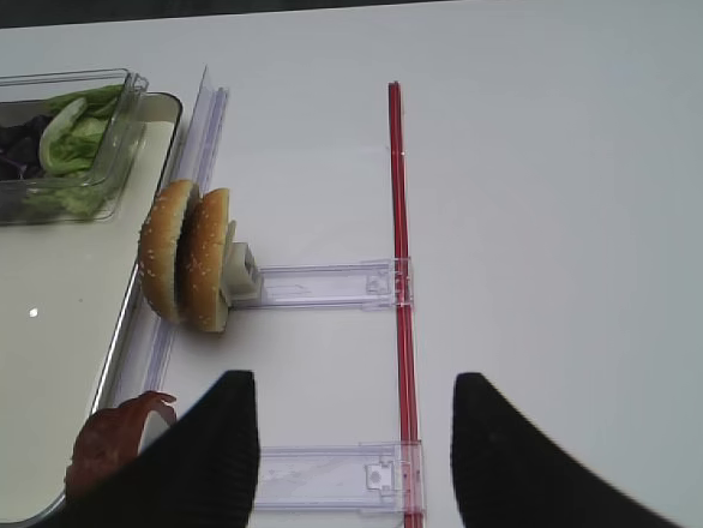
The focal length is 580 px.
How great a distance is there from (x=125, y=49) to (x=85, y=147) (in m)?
0.188

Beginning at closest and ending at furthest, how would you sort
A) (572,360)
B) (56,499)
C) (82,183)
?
(56,499)
(572,360)
(82,183)

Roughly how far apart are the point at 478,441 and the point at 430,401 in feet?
0.879

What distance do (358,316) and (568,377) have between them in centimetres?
13.8

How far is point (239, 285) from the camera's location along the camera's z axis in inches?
15.57

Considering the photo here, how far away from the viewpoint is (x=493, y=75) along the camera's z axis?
21.43 inches

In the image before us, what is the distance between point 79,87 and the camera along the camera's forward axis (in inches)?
20.14

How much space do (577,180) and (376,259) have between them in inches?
6.82

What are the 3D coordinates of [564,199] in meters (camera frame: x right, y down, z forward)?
(0.162, -0.049, 0.447)

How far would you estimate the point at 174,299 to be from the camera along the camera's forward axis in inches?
13.61

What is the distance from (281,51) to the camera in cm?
59.2

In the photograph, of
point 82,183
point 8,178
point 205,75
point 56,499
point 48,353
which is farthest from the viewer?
point 205,75

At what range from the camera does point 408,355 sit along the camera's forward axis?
0.378 m

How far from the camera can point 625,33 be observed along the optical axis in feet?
1.862

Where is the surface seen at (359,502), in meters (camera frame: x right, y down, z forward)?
(0.004, 0.132, 0.328)

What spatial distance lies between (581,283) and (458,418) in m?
0.320

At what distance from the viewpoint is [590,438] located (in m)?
0.339

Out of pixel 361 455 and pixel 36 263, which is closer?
pixel 361 455

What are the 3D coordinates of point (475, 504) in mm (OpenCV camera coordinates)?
(21, 41, 101)

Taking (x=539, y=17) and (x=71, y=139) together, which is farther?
(x=539, y=17)

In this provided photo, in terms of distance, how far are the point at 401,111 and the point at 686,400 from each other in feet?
1.045

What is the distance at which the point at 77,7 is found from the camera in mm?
1494

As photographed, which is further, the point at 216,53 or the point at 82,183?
the point at 216,53
